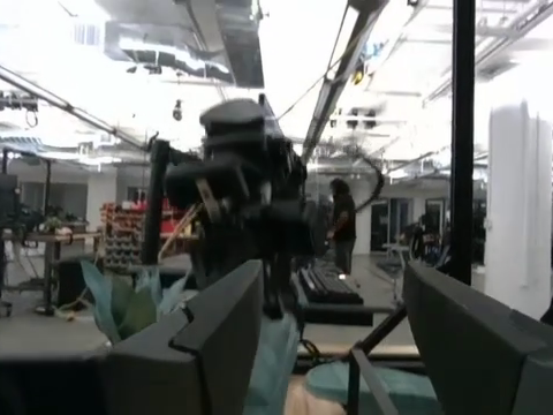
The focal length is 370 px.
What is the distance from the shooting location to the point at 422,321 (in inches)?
3.49

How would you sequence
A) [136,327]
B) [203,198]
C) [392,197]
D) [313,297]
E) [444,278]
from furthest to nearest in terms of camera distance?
[392,197], [313,297], [136,327], [203,198], [444,278]

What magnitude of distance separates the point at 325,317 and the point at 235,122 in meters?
0.855

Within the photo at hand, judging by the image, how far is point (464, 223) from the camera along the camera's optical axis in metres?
0.776

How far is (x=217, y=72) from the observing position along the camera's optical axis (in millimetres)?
4069

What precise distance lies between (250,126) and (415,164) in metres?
4.887

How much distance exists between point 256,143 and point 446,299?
0.957ft

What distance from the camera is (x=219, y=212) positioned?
29.9 cm

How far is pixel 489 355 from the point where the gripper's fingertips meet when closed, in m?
0.050

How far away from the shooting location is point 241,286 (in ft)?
0.281

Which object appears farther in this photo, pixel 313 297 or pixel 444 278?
pixel 313 297

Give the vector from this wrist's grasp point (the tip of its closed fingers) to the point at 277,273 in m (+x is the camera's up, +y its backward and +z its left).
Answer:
(-0.042, -0.242, 0.016)

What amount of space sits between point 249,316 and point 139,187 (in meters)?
5.477

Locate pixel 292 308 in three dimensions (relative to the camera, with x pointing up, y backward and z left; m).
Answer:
(-0.099, -0.364, -0.016)

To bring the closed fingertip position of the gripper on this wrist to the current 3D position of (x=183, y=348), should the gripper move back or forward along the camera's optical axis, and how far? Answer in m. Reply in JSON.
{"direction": "back", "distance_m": 0.049}

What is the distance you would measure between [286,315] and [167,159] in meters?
0.895

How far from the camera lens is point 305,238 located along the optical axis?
1.103ft

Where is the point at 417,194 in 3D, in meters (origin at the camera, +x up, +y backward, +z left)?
(0.174, -4.808, -1.865)

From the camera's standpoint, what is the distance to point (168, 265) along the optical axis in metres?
1.234

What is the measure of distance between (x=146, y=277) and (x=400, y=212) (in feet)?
14.989

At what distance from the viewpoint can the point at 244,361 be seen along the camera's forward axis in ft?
0.274

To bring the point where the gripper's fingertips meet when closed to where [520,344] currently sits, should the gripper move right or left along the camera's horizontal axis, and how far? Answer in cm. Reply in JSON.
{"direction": "right", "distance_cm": 2.2}

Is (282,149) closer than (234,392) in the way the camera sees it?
No

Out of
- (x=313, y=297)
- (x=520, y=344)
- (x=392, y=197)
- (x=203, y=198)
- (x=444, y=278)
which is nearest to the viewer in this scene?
(x=520, y=344)

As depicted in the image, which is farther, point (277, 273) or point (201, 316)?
point (277, 273)

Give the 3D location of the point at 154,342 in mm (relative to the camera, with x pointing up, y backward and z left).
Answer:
(-22, -62, 20)

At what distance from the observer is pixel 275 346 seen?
33.8 cm
